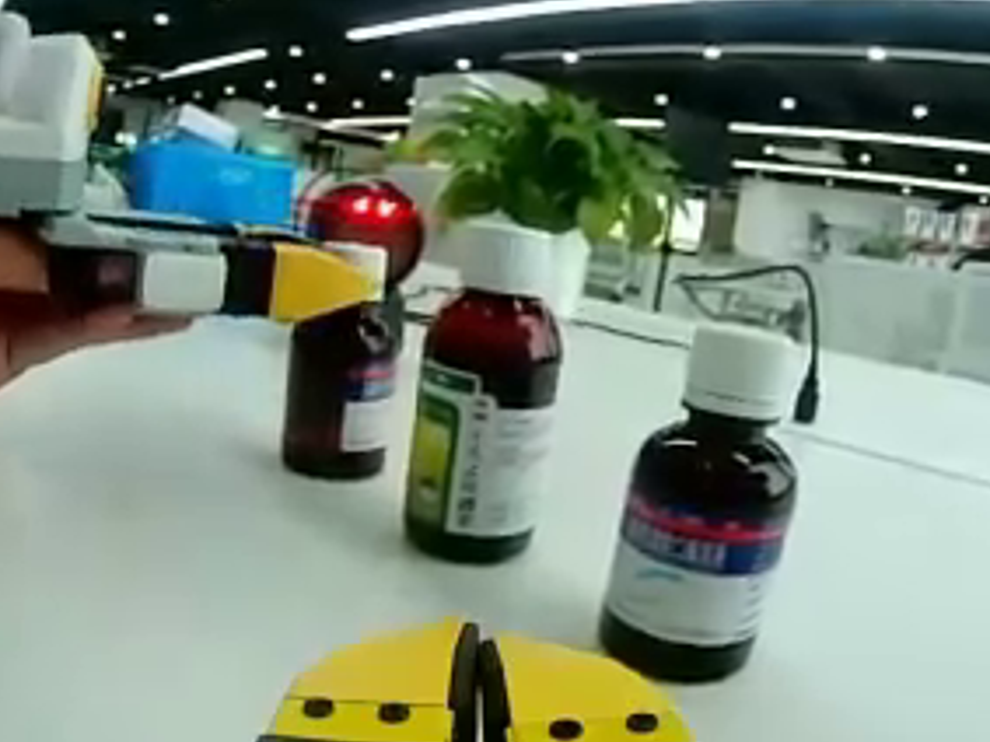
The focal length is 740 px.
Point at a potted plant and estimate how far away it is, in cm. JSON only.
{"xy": [547, 162], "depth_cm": 95.2}
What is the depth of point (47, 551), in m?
0.196
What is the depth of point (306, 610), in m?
0.200
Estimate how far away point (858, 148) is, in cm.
479.2
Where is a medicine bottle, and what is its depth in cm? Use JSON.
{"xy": [718, 481], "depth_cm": 18.1}
